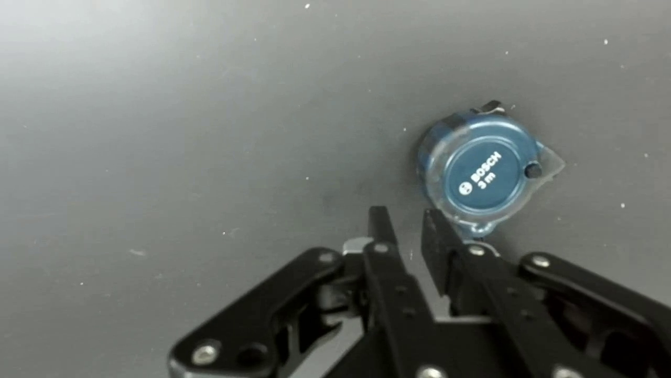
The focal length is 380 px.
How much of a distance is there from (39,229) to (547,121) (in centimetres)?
33.3

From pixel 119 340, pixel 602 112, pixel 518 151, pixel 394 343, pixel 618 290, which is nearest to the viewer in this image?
pixel 394 343

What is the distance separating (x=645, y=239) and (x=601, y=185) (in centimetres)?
4.8

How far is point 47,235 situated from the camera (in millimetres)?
264

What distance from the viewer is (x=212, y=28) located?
213 millimetres

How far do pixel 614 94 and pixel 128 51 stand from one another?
27.4 cm

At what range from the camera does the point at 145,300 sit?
27.7 centimetres

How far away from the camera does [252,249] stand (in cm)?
25.8

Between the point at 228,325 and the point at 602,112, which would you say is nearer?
the point at 228,325

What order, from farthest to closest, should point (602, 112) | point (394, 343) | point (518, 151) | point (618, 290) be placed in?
1. point (602, 112)
2. point (518, 151)
3. point (618, 290)
4. point (394, 343)

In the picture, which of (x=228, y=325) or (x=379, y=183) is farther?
(x=379, y=183)

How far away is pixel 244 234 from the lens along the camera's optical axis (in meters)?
0.255

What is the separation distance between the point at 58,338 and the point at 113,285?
0.235ft

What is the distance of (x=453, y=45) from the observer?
20.9cm

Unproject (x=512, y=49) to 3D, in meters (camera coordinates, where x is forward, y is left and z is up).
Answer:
(0.208, -0.094, 0.076)

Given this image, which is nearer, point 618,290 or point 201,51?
point 618,290

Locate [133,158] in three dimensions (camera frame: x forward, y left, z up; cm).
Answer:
(24.2, 12.9, 2.0)

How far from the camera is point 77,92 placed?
23.0 centimetres

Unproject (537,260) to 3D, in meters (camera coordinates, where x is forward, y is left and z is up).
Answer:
(0.121, -0.063, -0.022)

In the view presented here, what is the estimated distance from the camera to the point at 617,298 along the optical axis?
10.3cm

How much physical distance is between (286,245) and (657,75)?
0.234 meters

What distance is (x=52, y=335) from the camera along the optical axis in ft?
0.960

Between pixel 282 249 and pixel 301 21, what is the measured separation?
0.460 feet
